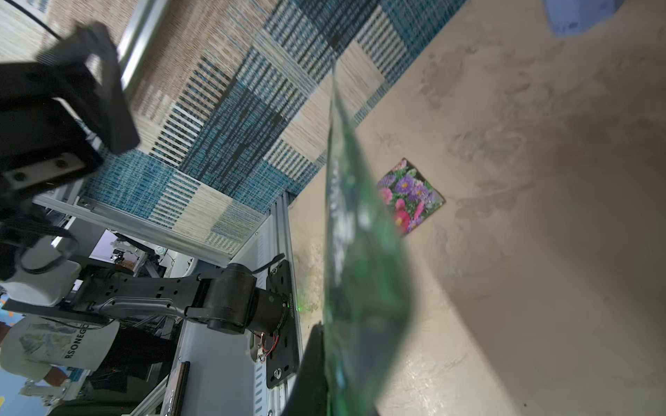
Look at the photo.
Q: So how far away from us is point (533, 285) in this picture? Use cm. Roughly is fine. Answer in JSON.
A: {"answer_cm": 20}
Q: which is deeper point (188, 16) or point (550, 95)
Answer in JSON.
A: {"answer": "point (188, 16)"}
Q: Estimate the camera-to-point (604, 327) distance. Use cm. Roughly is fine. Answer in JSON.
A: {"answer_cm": 17}
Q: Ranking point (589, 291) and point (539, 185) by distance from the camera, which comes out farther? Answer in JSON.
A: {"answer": "point (539, 185)"}
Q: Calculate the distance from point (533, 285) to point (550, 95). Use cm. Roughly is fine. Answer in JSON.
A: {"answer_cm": 19}
